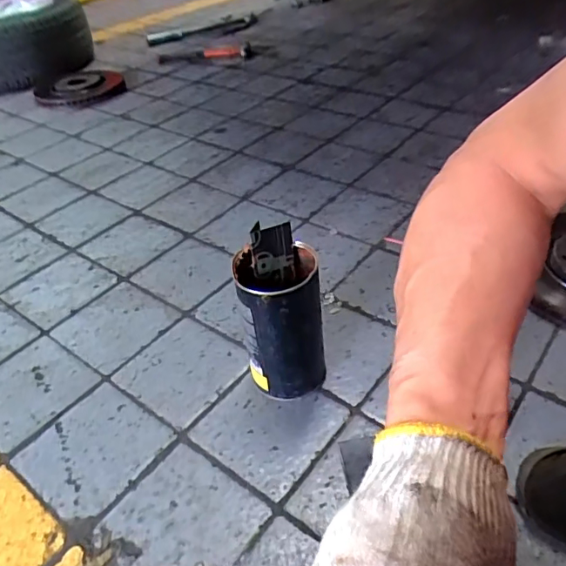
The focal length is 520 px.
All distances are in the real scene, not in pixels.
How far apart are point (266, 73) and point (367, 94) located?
0.360 metres

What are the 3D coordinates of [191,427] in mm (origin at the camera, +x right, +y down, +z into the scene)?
(-115, 181, 647)

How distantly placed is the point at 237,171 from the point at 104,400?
0.623 metres

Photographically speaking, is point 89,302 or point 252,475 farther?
point 89,302

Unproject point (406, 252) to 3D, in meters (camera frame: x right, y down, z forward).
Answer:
(0.081, -0.020, 0.339)

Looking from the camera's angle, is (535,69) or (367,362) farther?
(535,69)

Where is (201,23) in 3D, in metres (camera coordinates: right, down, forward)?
(-0.319, -1.020, 2.024)

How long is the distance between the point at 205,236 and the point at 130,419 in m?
0.396

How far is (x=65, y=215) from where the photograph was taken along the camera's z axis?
106.6cm

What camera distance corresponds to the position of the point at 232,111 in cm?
140.8

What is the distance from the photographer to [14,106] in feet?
5.101

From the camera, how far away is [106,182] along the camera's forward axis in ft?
3.785

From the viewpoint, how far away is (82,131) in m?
1.381

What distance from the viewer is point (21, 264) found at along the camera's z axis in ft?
3.075

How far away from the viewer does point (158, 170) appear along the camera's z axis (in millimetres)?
1174

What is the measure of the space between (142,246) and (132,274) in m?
0.077

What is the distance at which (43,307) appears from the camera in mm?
842

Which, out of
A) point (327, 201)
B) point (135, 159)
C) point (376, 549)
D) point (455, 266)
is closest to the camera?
point (376, 549)

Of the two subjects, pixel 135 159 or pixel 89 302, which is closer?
pixel 89 302

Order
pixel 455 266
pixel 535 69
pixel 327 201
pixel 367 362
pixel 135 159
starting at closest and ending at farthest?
pixel 455 266, pixel 367 362, pixel 327 201, pixel 135 159, pixel 535 69

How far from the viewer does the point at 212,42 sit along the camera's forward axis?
6.111 feet

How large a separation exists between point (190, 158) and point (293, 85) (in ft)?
1.555

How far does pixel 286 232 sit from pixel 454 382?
14.08 inches
